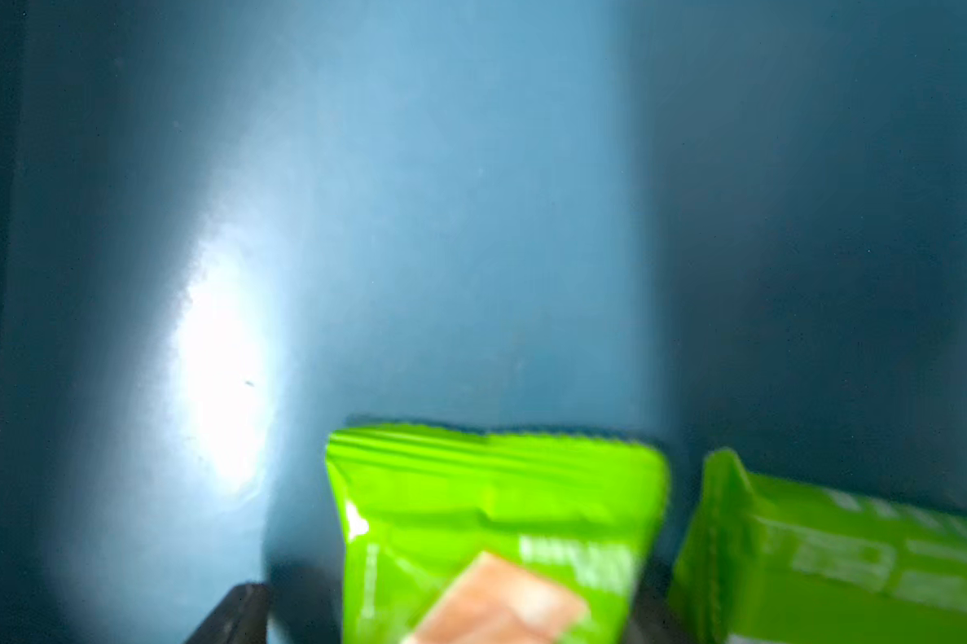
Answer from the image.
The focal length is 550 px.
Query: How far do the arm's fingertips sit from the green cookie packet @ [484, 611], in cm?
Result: 1.6 centimetres.
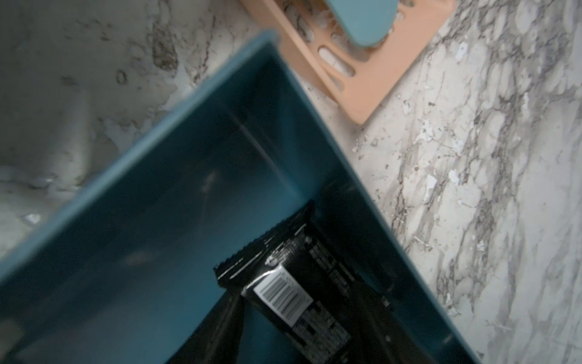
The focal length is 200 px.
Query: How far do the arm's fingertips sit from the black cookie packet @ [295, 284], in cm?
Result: 1.0 centimetres.
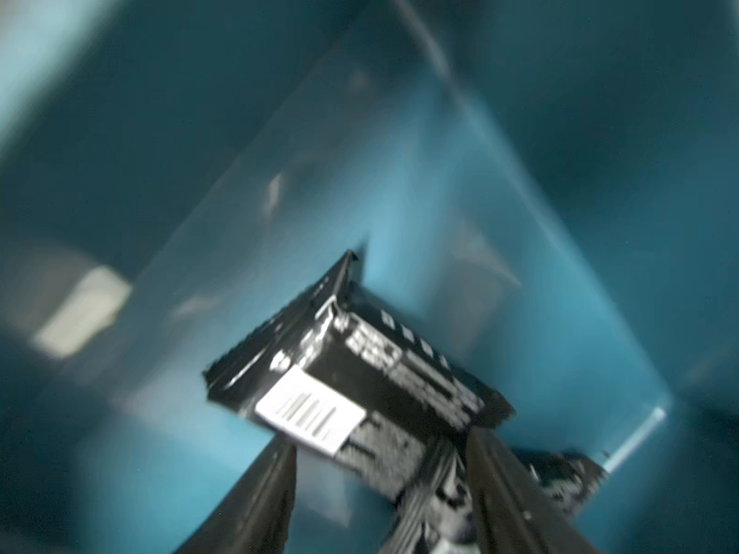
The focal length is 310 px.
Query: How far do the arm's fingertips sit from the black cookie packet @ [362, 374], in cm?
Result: 2.4 centimetres.
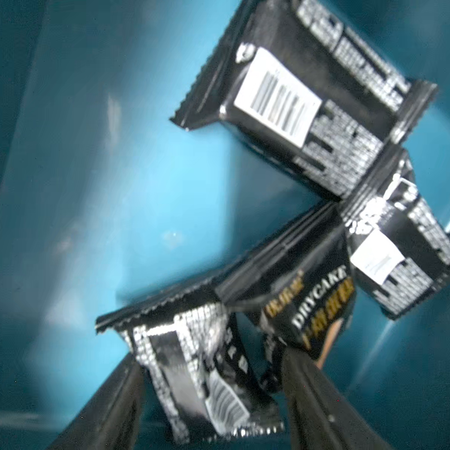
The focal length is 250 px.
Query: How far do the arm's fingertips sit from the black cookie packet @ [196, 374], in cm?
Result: 0.8 centimetres.
